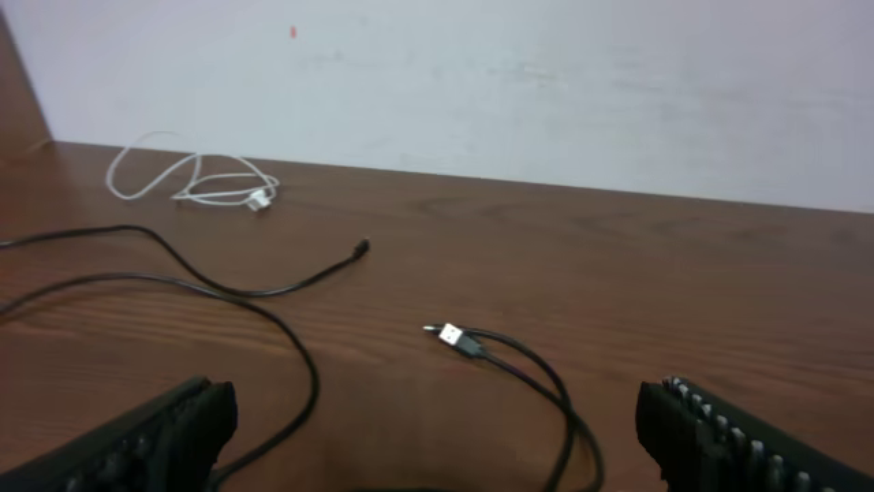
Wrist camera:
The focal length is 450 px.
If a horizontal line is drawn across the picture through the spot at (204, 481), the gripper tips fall above it.
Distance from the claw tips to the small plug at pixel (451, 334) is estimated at 23.8 cm.
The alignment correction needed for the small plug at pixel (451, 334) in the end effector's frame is 0.8 cm right and 13.2 cm down.
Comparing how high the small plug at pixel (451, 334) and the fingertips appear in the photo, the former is higher.
